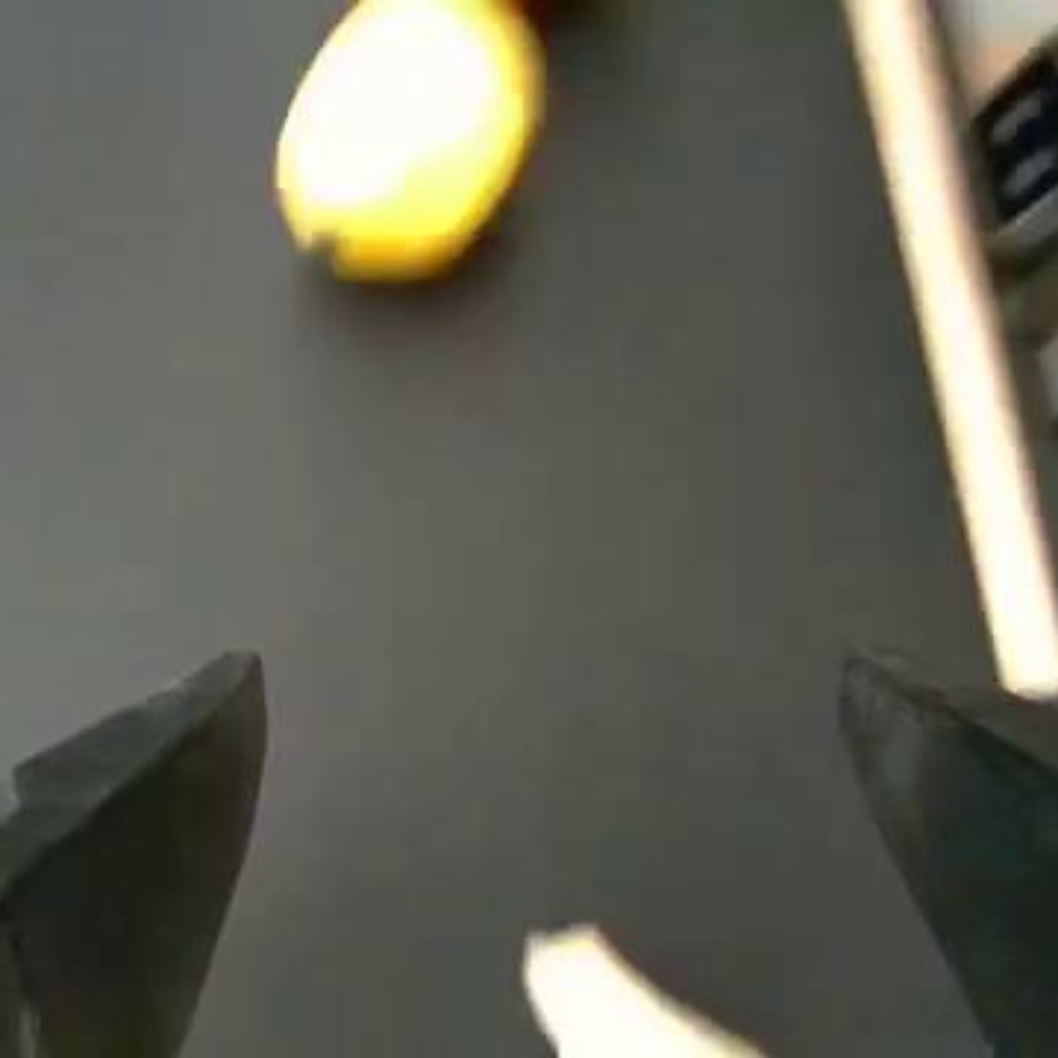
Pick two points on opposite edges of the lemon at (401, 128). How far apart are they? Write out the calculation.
True size ≈ 5.4 cm
Opposite edges: (303, 79), (510, 183)
Size in pixels = √((510 - 303)² + (183 - 79)²) = 232 px
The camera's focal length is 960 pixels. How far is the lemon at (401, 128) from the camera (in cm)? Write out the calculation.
Depth = focal length · true size / size in pixels = 960 · 5.4 / 232 = 22.3 cm
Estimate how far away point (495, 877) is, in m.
0.204
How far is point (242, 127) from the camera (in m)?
0.255
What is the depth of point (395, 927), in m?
0.198
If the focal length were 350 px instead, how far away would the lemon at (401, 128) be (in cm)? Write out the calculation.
Depth = focal length · true size / size in pixels = 350 · 5.4 / 232 = 8.1 cm
